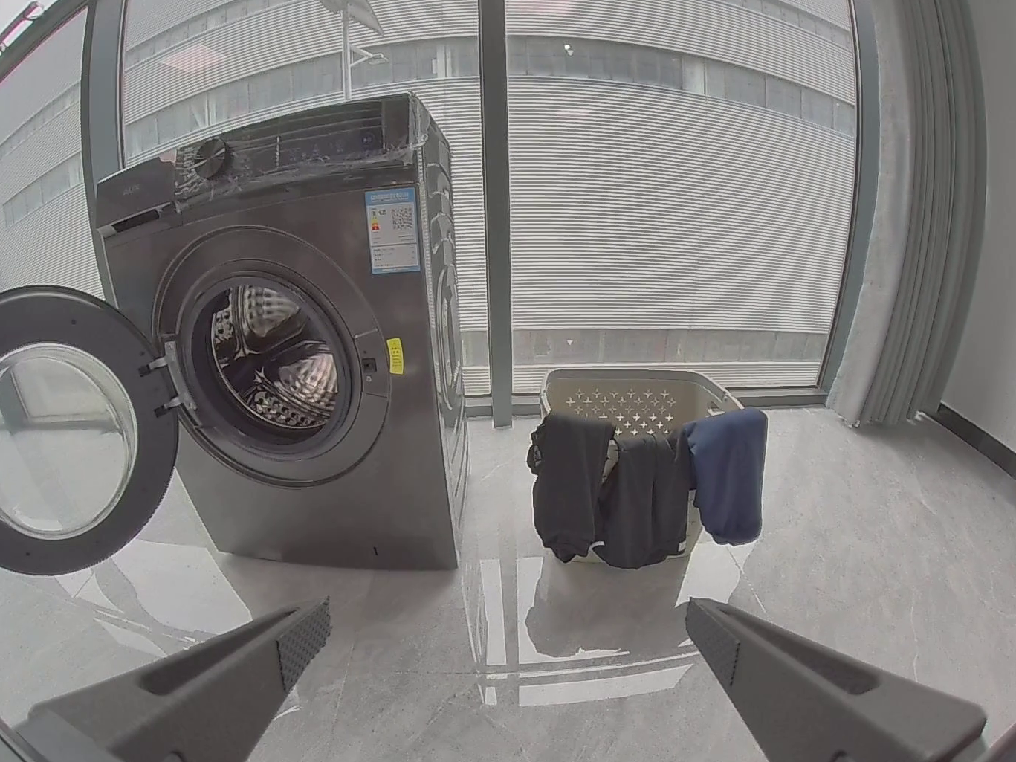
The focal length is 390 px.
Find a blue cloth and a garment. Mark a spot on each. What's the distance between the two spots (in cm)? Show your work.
Blue cloth: pixel (727, 446), depth ≈ 59.7 cm
Garment: pixel (568, 446), depth ≈ 62.1 cm
Difference in the image plane ≈ 27.6 cm
Depth difference = 62.1 - 59.7 = 2.4 cm
Total distance = √(difference in the image plane² + depth difference²) = √(27.6² + 2.4²) = 27.7 cm
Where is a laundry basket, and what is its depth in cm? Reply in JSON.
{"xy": [653, 403], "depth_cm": 86.9}
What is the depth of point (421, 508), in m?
0.687
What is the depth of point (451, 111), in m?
0.978
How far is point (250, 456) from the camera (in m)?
0.650
